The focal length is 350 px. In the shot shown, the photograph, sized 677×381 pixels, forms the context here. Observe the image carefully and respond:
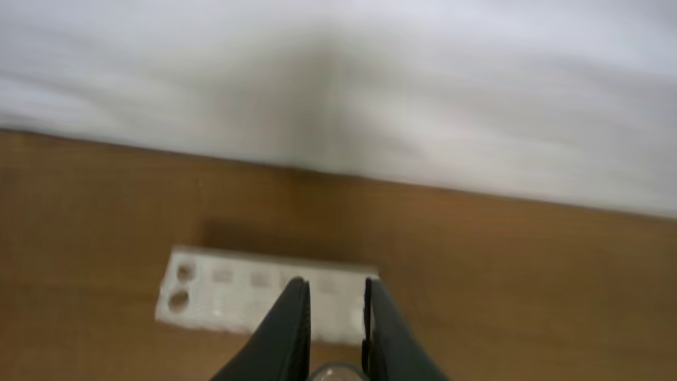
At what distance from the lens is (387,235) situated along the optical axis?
0.414 m

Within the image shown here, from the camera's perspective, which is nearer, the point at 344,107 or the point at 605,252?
the point at 344,107

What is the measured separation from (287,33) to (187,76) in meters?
0.111

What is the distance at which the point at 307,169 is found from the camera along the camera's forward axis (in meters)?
0.440

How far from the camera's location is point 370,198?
43.5cm

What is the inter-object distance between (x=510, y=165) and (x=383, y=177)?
0.149 metres

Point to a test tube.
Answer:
(337,373)

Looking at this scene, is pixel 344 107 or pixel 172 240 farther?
pixel 172 240

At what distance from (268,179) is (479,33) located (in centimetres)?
27.5

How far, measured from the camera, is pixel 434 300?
387mm

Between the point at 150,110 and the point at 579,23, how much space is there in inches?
15.30

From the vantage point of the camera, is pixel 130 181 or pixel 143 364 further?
pixel 130 181

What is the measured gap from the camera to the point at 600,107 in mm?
304

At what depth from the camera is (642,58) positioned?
10.18 inches

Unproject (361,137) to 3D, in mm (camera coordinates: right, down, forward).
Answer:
(26, -62, 378)

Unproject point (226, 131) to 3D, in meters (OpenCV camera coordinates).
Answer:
(-0.124, -0.070, 0.389)

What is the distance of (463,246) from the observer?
16.57 inches

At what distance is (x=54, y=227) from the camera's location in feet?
1.218
